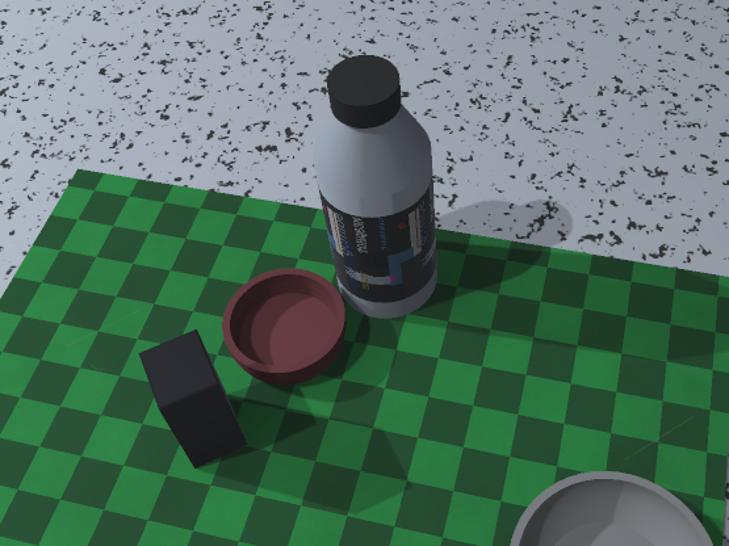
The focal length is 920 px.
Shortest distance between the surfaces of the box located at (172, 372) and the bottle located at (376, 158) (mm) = 78
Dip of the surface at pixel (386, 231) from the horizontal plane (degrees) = 90
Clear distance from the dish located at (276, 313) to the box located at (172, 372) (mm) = 12
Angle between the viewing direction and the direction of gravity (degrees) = 35
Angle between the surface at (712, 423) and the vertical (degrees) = 90
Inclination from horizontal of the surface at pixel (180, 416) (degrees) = 90
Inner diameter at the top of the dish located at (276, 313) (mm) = 54
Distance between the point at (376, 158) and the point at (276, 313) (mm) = 125
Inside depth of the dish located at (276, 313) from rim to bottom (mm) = 15
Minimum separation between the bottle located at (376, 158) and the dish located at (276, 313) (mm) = 5
